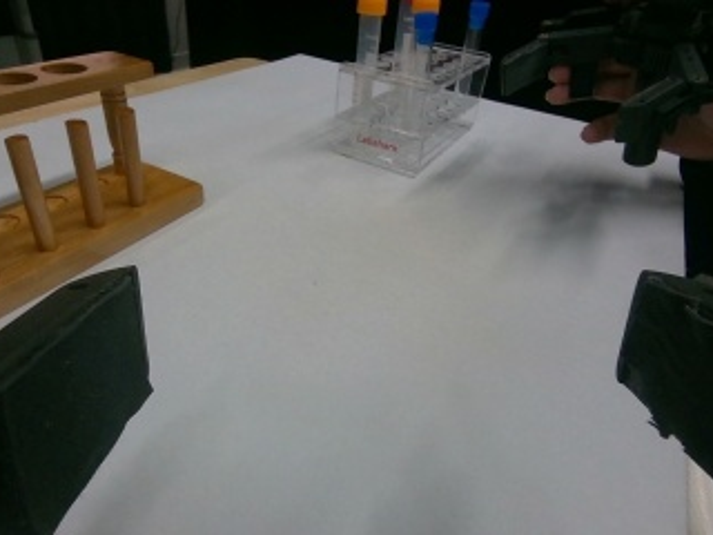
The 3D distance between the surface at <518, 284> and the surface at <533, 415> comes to 9.8 centimeters.
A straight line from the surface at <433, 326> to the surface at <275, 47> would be 143.1 centimeters long.
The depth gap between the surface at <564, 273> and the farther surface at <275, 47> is 115.9 centimeters.
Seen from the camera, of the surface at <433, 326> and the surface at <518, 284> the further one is the surface at <518, 284>.
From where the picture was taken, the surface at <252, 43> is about 148.4 centimeters away.
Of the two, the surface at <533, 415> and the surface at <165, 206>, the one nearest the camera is the surface at <533, 415>.
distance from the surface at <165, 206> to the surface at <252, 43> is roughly 137.5 centimeters
